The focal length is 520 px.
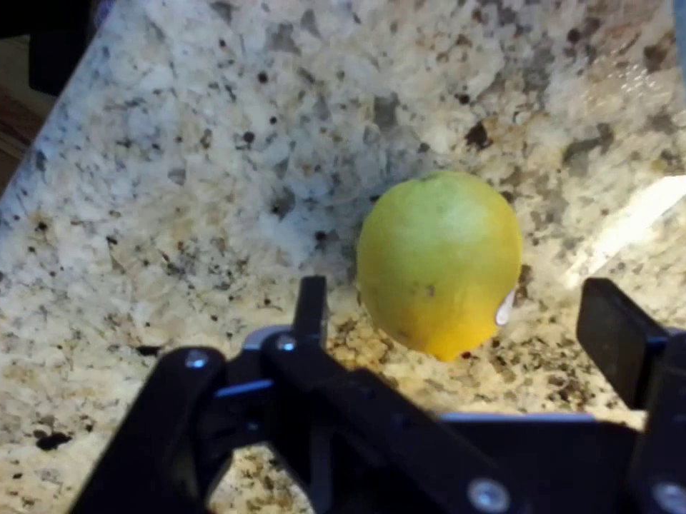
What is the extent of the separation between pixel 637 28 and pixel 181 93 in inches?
6.39

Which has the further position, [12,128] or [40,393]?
[12,128]

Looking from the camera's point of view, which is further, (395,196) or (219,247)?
(219,247)

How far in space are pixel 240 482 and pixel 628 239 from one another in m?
0.227

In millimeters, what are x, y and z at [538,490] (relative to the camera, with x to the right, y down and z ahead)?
(30, 36, 79)

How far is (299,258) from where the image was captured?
0.220 meters

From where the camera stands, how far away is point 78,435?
26.2 centimetres

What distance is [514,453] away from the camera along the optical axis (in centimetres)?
8.6

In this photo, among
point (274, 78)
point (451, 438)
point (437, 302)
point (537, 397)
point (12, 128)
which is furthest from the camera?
point (12, 128)

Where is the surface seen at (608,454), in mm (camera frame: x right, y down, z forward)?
(44, 33, 86)

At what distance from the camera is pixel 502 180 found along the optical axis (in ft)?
0.677

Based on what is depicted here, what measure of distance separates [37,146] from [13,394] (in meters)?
0.122

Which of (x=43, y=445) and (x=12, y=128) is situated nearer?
(x=43, y=445)

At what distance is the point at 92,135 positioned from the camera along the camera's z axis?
0.637 ft

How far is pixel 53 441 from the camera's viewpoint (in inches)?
10.36

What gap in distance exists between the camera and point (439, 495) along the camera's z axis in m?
0.069

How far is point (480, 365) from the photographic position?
250mm

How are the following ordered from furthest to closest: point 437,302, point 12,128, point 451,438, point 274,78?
1. point 12,128
2. point 274,78
3. point 437,302
4. point 451,438

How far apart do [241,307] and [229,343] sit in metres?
0.021

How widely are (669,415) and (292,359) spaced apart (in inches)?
2.76

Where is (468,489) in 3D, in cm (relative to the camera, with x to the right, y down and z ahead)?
(1.7, 3.1, 6.9)

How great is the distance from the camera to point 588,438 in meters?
0.090

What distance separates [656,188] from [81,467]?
301 millimetres
